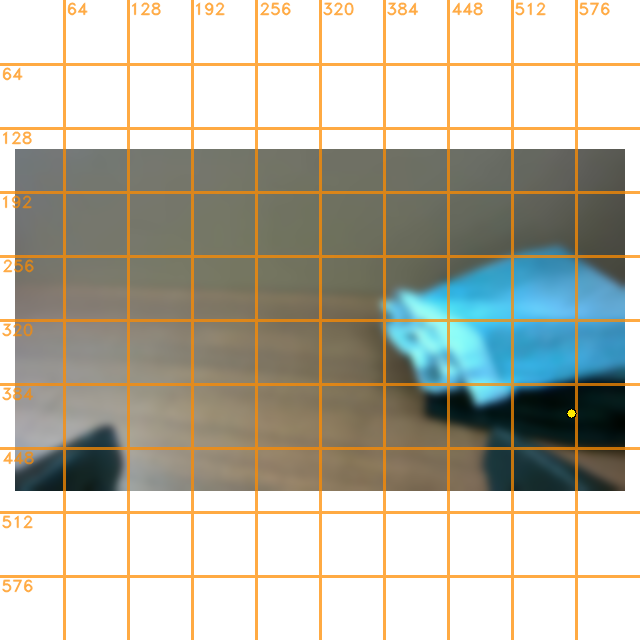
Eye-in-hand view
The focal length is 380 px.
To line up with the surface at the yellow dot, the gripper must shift right.
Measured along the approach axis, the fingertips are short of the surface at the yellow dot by 7.8 in.
